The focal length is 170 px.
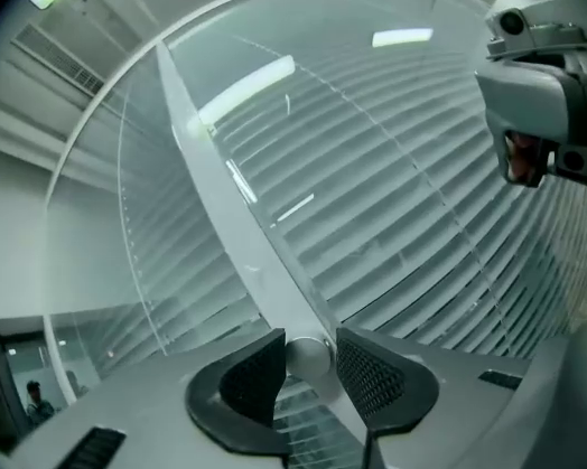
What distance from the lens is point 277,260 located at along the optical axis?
131mm

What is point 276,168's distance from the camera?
181 mm

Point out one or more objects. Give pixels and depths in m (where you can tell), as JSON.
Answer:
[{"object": "round silver knob", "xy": [306, 357]}, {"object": "frame bar", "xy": [226, 187], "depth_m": 0.146}]

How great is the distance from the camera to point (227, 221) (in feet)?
0.461

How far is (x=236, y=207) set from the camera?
14.1cm

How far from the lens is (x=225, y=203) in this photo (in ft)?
0.470

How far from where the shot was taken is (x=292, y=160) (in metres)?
0.180

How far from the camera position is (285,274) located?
5.07 inches

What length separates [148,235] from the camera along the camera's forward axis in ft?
0.689
